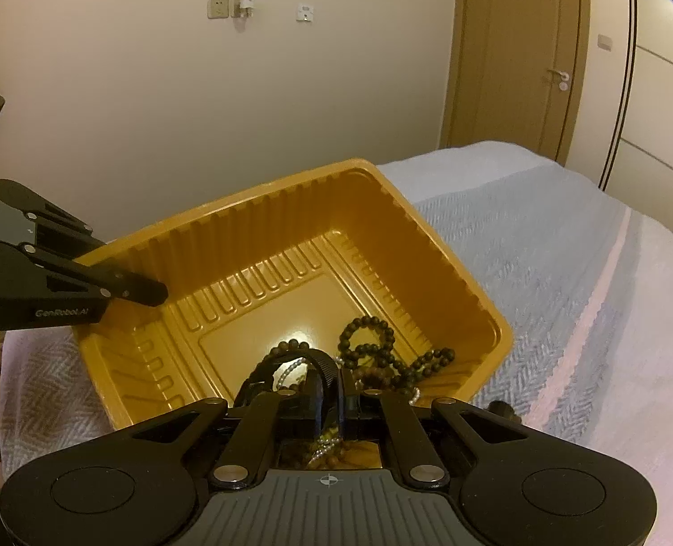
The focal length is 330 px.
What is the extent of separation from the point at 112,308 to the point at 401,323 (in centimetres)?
23.6

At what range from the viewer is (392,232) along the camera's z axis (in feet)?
0.969

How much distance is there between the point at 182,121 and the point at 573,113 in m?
2.084

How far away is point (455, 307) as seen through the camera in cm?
27.3

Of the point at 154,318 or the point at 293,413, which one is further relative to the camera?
the point at 154,318

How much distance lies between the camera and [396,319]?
0.972 ft

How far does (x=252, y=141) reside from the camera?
1.383 meters

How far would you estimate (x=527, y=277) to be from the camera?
0.403 m

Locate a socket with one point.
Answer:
[215, 8]

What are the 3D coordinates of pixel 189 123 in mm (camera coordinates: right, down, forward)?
(-573, -607, 1150)

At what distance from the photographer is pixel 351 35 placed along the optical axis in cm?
136.6

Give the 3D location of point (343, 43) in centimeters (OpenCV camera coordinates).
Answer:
(4.1, -113.4, 136.9)

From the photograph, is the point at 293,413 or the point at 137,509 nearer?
the point at 137,509

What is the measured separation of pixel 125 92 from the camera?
90.8cm

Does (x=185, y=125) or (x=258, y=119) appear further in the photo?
(x=258, y=119)

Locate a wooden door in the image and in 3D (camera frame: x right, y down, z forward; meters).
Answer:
(516, 72), at (1.145, -1.300, 1.632)

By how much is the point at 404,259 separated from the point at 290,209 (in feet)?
0.353

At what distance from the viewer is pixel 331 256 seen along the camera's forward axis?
305mm

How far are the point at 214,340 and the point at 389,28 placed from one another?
190.8 cm
